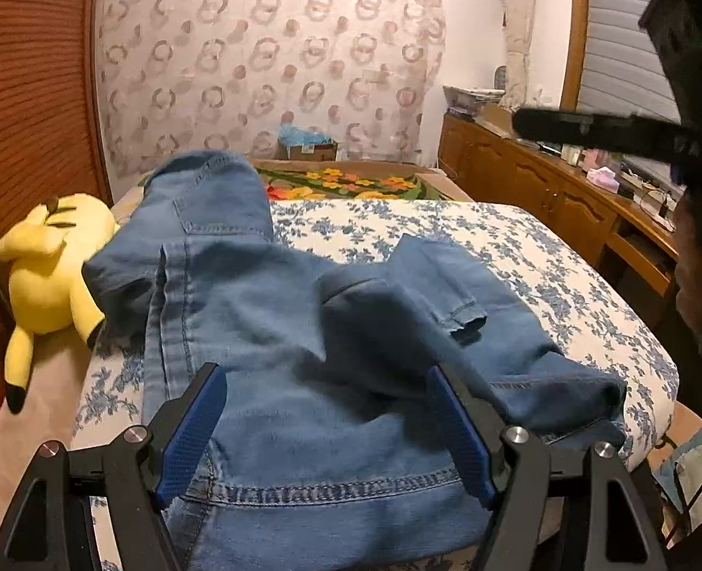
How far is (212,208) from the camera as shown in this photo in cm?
32.0

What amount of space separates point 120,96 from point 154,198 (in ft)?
6.260

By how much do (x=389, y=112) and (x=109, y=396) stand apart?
222.1 centimetres

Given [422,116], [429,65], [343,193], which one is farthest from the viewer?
[422,116]

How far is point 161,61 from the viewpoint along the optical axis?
1378mm

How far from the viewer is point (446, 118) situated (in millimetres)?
2102

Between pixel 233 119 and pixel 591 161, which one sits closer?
pixel 591 161

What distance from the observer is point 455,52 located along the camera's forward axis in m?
1.810

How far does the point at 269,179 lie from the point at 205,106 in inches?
36.95

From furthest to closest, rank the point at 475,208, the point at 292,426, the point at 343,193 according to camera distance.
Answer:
the point at 343,193
the point at 475,208
the point at 292,426

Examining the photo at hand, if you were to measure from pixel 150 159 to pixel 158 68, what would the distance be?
1.955ft

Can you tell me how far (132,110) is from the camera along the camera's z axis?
148.6 cm

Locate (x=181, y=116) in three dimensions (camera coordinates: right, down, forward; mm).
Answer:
(-1008, -1034, 1632)

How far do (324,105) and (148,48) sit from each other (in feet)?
3.893

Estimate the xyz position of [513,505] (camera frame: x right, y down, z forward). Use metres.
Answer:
(0.035, 0.045, 0.051)

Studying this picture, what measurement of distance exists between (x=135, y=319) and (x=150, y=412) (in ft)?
0.325

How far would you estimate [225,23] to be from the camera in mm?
1375

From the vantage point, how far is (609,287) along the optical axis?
1.338 ft

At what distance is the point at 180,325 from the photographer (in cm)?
18.3

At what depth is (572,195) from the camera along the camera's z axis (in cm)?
126.4

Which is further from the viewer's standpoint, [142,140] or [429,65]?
[429,65]

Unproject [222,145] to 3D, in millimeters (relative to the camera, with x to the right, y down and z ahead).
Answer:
(-786, -878, 1826)

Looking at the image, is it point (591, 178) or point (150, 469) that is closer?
point (150, 469)
